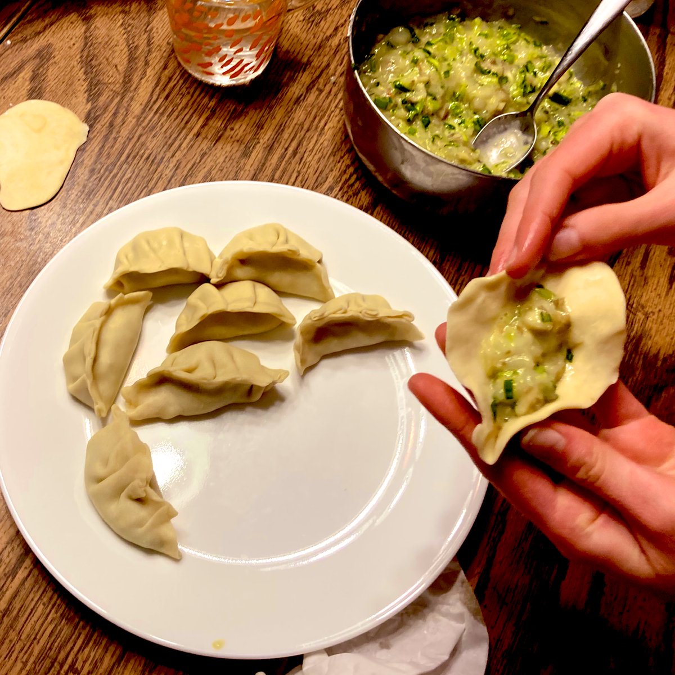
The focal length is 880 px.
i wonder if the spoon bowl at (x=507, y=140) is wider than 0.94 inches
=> Yes
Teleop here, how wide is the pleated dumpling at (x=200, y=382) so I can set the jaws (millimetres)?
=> Side to side, the width of the pleated dumpling at (x=200, y=382) is about 37 millimetres.
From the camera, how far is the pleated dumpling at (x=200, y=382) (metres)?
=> From the viewpoint of this photo, the pleated dumpling at (x=200, y=382) is 0.478 metres away.
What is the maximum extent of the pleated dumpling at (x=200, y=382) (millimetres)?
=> From one end to the other, the pleated dumpling at (x=200, y=382) is roughly 91 millimetres.
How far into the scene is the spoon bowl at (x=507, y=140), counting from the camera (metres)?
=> The z-distance from the camera to the spoon bowl at (x=507, y=140) is 0.532 metres.
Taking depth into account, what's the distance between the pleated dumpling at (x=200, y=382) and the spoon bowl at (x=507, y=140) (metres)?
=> Between the pleated dumpling at (x=200, y=382) and the spoon bowl at (x=507, y=140), the distance is 0.234 metres.
